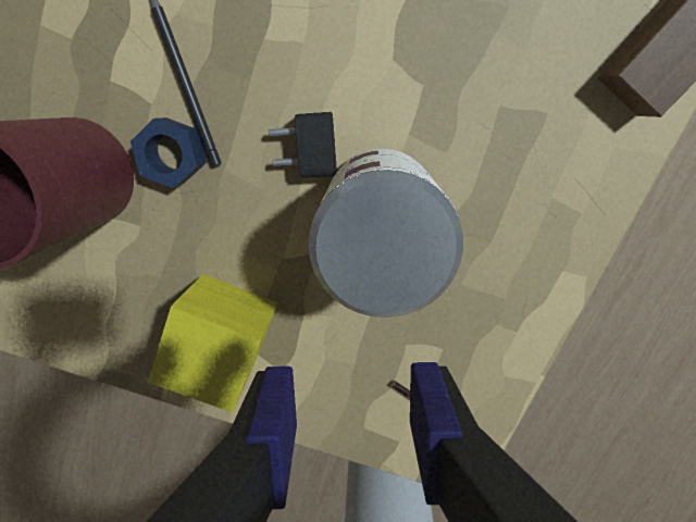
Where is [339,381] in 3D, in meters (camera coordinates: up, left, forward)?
(-0.095, 0.006, 0.374)

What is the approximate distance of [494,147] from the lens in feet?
1.023

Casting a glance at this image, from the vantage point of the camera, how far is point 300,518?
1.254m

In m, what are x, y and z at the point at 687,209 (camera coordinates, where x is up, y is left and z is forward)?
(0.104, -0.683, 0.951)

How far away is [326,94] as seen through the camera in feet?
1.004

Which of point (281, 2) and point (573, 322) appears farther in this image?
point (573, 322)

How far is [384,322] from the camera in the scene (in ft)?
1.168

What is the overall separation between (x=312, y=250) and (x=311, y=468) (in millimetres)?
1111

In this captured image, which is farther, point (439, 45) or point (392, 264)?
point (439, 45)

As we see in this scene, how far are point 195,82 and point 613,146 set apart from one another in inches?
10.86

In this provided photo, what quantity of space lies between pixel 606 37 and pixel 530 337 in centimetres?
20.6

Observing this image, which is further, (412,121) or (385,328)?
(385,328)

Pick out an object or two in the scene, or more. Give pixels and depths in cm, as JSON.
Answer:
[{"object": "can", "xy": [385, 236], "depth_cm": 22.1}, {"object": "plug", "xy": [311, 145], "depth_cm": 29.4}, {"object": "mug", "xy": [61, 181], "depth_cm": 25.3}, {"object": "pen", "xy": [185, 82], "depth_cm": 30.1}, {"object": "block", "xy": [212, 342], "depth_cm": 30.0}, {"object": "nut", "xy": [153, 160], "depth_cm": 31.4}]

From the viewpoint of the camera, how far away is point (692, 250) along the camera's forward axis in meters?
0.977

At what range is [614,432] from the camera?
3.689 feet

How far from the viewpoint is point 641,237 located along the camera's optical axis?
0.973 metres

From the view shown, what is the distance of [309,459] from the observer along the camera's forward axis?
1.191 m

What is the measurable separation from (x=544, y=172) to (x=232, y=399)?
257 millimetres
